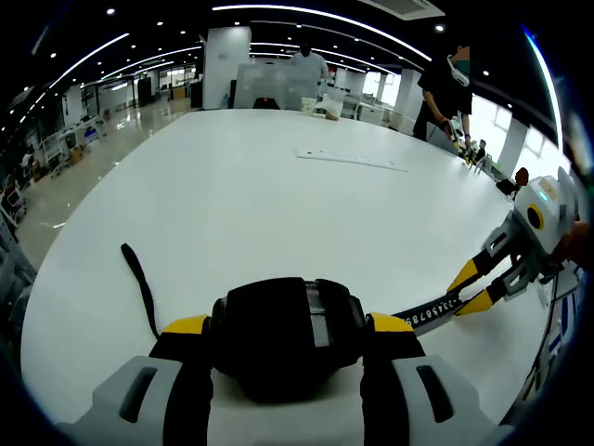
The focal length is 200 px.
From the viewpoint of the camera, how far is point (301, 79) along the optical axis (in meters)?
0.862

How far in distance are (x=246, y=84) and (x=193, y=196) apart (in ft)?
3.046

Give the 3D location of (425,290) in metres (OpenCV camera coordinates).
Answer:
(0.154, 0.074, 0.181)

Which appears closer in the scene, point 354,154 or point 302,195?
point 302,195

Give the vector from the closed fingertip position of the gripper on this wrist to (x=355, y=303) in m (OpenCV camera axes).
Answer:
(0.029, -0.018, -0.022)

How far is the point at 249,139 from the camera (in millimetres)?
447

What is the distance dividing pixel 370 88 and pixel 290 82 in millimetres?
5954

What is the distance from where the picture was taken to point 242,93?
0.849 meters

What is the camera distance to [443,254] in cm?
23.0

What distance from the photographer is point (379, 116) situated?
2.930 m

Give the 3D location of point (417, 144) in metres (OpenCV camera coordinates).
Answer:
(0.653, -0.430, 0.818)

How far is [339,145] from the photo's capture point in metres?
0.495

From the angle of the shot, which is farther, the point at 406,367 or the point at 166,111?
the point at 166,111

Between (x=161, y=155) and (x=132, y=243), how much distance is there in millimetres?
280

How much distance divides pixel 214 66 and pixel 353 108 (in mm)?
3682

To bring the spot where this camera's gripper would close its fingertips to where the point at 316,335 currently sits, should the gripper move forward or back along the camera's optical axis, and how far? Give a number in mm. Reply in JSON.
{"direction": "back", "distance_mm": 47}

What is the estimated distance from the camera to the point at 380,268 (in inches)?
7.92

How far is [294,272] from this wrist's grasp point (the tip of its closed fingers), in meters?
0.072

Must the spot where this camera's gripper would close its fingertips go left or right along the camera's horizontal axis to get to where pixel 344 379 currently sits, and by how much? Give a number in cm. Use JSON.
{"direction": "right", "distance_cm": 3.6}

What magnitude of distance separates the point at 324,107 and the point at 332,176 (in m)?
0.602

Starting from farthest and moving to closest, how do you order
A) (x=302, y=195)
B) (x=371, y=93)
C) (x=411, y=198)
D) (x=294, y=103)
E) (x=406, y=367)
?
(x=371, y=93) → (x=294, y=103) → (x=411, y=198) → (x=302, y=195) → (x=406, y=367)

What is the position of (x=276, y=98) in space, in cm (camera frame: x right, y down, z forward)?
(-9.2, -68.3, 89.2)

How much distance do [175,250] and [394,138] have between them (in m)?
0.934

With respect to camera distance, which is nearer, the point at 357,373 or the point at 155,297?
the point at 357,373

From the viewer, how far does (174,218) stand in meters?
0.218

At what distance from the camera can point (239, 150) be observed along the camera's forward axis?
389 mm

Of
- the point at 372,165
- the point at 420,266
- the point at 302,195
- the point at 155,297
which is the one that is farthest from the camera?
the point at 372,165
